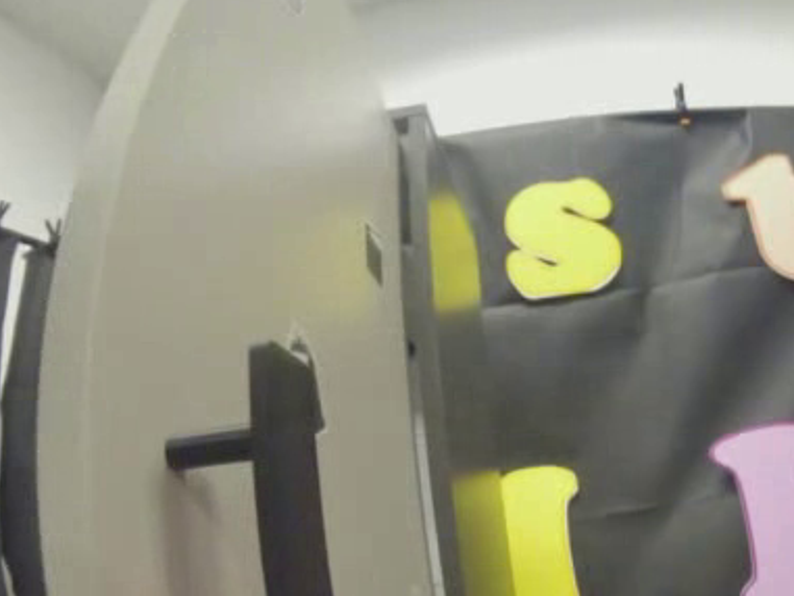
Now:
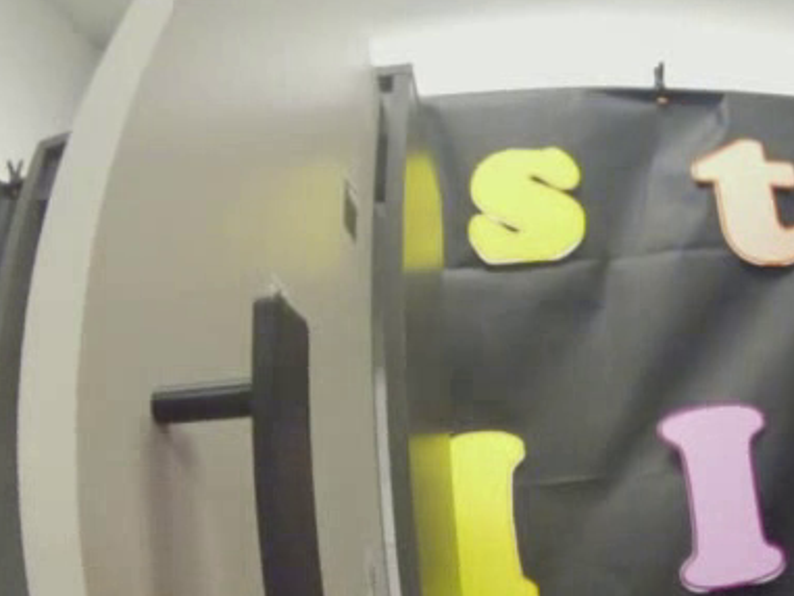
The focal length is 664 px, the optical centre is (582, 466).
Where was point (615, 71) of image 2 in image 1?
[637, 96]
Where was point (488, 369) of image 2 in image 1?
[536, 405]
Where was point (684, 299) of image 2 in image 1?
[727, 320]
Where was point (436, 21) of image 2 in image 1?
[451, 60]
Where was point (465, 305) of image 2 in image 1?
[508, 342]
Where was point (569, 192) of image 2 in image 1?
[602, 221]
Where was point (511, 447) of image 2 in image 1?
[564, 480]
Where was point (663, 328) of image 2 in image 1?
[708, 351]
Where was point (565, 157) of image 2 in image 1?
[595, 186]
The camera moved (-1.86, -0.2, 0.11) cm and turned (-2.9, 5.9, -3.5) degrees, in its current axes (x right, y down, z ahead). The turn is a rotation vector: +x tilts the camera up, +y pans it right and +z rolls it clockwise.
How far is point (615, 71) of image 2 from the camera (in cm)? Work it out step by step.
Same point in image 1: (637, 96)
Lens distortion: too large to triangulate
Depth by eye ≈ 100.8 cm
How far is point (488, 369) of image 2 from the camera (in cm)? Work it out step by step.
Same point in image 1: (536, 405)
Lens distortion: too large to triangulate
Depth by eye ≈ 92.0 cm
